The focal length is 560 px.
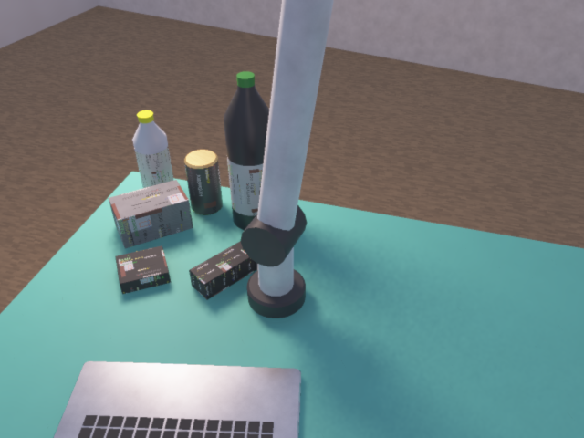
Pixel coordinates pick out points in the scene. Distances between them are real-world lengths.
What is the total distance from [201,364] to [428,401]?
34.6 cm

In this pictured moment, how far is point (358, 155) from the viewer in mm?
2660

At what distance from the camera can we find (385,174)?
99.70 inches

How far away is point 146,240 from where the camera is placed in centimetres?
108.9

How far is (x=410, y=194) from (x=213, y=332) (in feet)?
5.42

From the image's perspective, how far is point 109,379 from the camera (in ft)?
2.74

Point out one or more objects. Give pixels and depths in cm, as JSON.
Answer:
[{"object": "box", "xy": [151, 213], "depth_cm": 105.8}, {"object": "bottle", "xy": [151, 151], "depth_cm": 113.6}, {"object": "can", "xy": [203, 182], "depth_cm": 110.1}]

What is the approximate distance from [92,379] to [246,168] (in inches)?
17.11

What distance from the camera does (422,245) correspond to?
3.545 ft

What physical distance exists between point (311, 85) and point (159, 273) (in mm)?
475

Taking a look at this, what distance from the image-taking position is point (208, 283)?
0.95 metres

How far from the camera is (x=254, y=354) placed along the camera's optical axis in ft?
2.89

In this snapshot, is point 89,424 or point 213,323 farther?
point 213,323

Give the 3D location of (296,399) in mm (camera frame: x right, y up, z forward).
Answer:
(6, -259, 804)

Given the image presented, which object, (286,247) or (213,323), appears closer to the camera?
(286,247)

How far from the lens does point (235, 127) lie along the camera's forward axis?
3.194ft

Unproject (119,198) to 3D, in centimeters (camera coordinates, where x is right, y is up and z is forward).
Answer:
(-33.3, 4.0, 108.6)

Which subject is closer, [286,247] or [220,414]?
[220,414]
